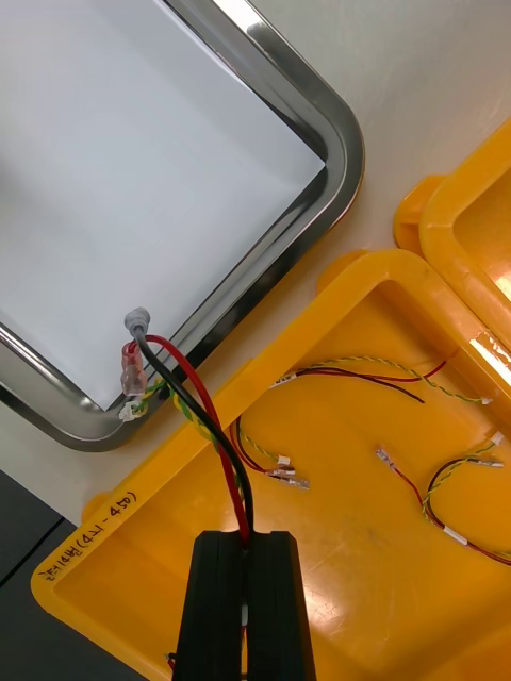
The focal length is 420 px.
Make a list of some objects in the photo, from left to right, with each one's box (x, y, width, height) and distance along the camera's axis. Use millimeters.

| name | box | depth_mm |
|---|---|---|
| white paper sheet | [0, 0, 323, 408] | 243 |
| metal tray | [0, 0, 364, 451] | 200 |
| yellow plastic bin | [32, 249, 479, 432] | 333 |
| yellow plastic bin | [395, 119, 116, 230] | 246 |

